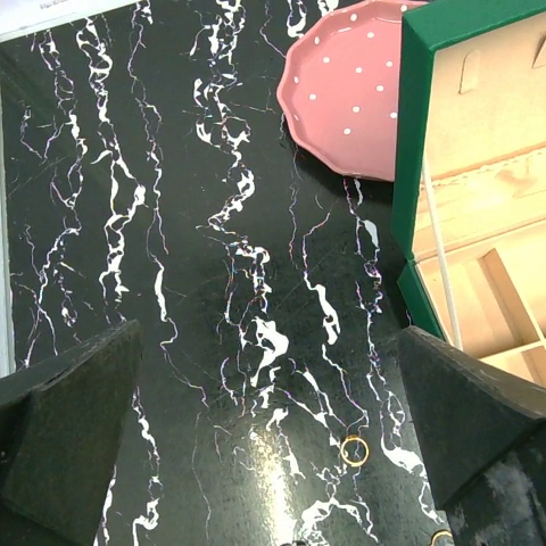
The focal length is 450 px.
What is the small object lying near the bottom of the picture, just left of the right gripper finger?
A gold-coloured ring
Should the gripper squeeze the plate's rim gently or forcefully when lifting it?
Gently
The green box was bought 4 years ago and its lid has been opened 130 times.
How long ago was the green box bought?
4 years ago
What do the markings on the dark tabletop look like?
It has jagged white veins running across a black surface, like marble.
Question for the scene: gripper goes 300mm ahead in its facing direction — is the green box located at <411, 137> still beyond it? Return a boolean.
False
